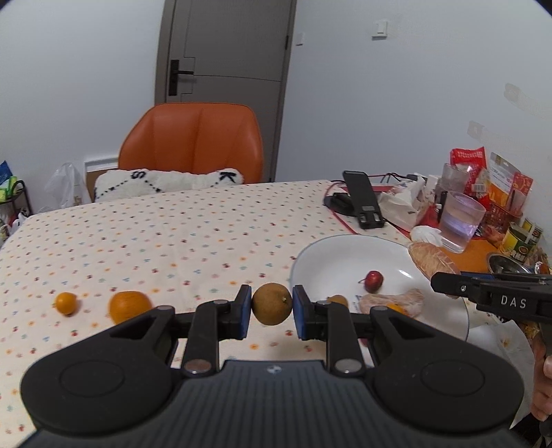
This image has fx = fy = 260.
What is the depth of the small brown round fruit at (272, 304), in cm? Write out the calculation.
Physical size ≈ 2.5 cm
Endpoints: (272, 282), (272, 325)
Apparent size = 325 - 282 = 43 px
Distance = focal length * physical size / apparent size = 260 * 2.5 / 43 = 15.1 cm
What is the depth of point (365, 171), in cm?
113.6
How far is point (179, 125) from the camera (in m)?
0.745
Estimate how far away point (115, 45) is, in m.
1.011
